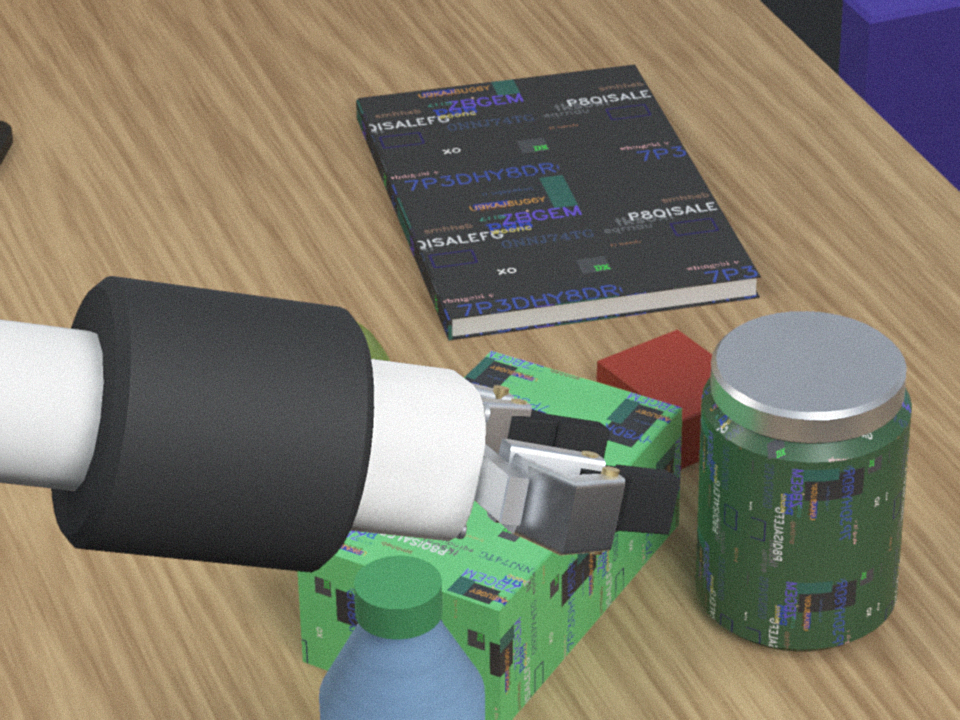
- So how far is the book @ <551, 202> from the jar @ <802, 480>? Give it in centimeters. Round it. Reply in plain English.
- The distance from the book @ <551, 202> to the jar @ <802, 480> is 37 cm.
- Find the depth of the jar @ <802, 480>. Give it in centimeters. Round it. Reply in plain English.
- From the lens, the jar @ <802, 480> is about 119 cm away.
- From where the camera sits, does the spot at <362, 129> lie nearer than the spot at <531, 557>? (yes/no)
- No
